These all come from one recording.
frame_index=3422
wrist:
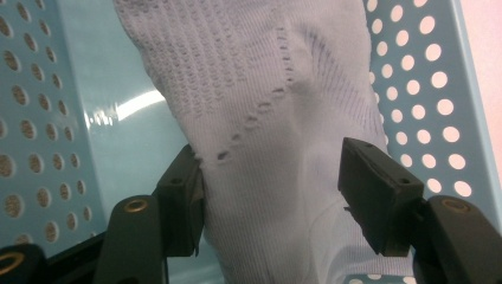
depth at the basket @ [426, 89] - 14.3 cm
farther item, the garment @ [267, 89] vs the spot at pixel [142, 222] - the garment @ [267, 89]
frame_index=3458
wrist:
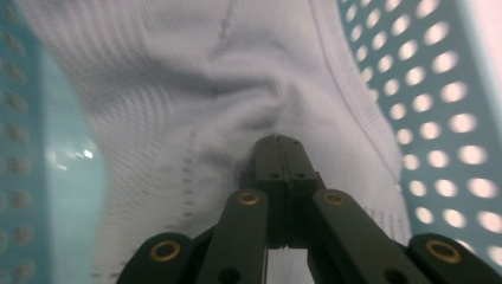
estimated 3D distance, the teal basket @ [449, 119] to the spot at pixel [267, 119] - 8.9 cm
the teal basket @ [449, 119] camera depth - 12.2 cm
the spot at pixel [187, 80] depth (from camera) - 15.2 cm
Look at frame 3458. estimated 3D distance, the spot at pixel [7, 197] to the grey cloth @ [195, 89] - 9.9 cm
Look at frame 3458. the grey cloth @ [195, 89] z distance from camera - 15.2 cm
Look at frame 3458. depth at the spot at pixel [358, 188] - 14.9 cm
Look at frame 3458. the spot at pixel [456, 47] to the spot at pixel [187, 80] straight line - 13.6 cm
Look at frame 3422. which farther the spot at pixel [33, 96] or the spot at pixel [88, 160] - the spot at pixel [88, 160]
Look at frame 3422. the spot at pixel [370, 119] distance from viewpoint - 16.1 cm
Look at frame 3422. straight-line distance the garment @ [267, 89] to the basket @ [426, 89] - 11.2 cm
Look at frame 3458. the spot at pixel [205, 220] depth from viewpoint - 12.2 cm
